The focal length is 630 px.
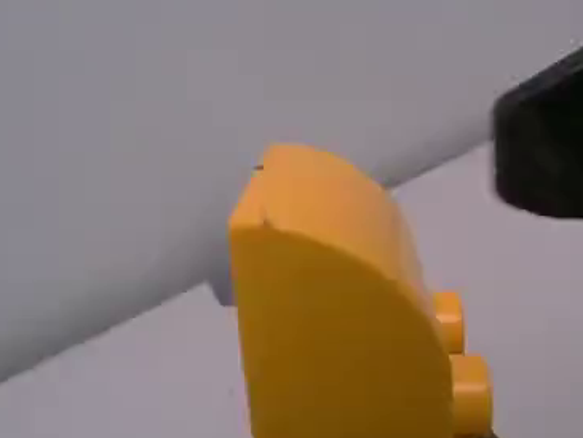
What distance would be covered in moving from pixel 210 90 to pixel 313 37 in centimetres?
7.3

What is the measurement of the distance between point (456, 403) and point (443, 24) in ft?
1.312

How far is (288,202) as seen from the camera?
0.062 m

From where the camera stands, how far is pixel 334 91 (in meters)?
0.423

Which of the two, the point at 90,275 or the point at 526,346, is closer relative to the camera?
the point at 526,346

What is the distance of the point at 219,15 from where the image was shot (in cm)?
35.9

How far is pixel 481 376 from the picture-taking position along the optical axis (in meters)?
0.080

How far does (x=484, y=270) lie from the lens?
1.303 feet

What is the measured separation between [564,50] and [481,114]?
9.4cm

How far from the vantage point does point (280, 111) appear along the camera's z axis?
1.352 ft

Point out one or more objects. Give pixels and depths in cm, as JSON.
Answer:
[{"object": "curved yellow block", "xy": [342, 405], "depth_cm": 6.1}]

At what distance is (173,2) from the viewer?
1.127ft

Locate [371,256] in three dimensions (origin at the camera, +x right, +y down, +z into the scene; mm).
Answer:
(8, 3, 58)

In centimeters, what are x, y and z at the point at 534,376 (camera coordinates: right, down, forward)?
(13.8, 9.0, 33.8)

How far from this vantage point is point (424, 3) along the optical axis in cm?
41.5

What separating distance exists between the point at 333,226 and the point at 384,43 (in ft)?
1.257

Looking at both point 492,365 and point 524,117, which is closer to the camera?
point 524,117

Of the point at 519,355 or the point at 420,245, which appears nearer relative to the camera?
the point at 519,355
